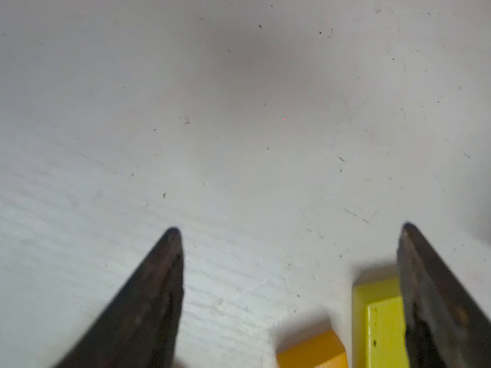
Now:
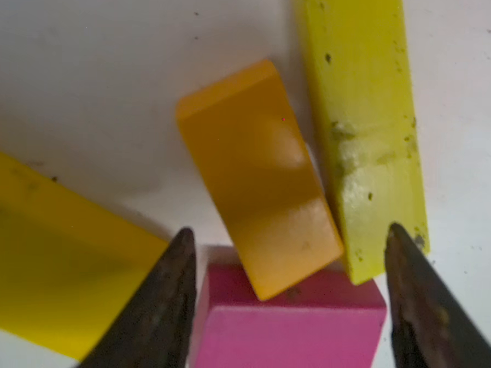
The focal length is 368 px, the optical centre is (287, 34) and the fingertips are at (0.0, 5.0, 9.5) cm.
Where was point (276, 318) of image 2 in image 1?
out of view
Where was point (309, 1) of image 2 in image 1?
[369, 306]
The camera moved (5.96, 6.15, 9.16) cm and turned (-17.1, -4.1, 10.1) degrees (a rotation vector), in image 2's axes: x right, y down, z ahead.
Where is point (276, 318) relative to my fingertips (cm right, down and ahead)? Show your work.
Same point in image 1: out of view, so can't triangulate
Estimated depth ≈ 11.2 cm
Right of the camera ≈ -0.3 cm
Down from the camera ≈ 8.1 cm
Offset = (right, down, depth) - fingertips = (-0.3, 8.1, 11.2) - (0.0, 5.0, 9.5) = (-0.3, 3.1, 1.7) cm
If I closed now, would that point be between the fingertips? no
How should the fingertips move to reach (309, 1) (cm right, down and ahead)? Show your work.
Same point in image 1: (369, 306)
Lens distortion: small, but non-square pixels can throw off triangulation
Estimated depth ≈ 9.7 cm
Right of the camera = (x - centre x) · depth / focal length = (309 - 287) · 9.7 / 368 = 0.6 cm
Down from the camera = (y - centre y) · depth / focal length = (1 - 34) · 9.7 / 368 = -0.9 cm
Offset = (right, down, depth) - fingertips = (0.6, -0.9, 9.7) - (0.0, 5.0, 9.5) = (0.6, -5.9, 0.2) cm
If I closed now, would that point be between the fingertips? no
